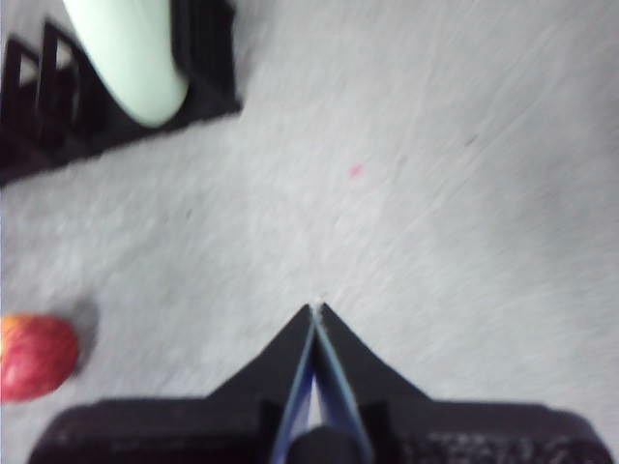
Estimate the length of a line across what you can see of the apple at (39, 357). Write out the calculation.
True size: about 6.8 cm
Opposite edges: (39, 314), (39, 396)
Size in the image = 396 - 314 = 82 px
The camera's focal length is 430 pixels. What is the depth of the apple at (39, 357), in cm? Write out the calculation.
Depth = focal length * true size / size in the image = 430 * 6.8 / 82 = 35.7 cm
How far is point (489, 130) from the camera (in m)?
0.322
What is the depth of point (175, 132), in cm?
42.6
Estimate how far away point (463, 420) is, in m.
0.055
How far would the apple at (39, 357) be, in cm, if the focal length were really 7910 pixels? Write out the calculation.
Depth = focal length * true size / size in the image = 7910 * 6.8 / 82 = 656.0 cm
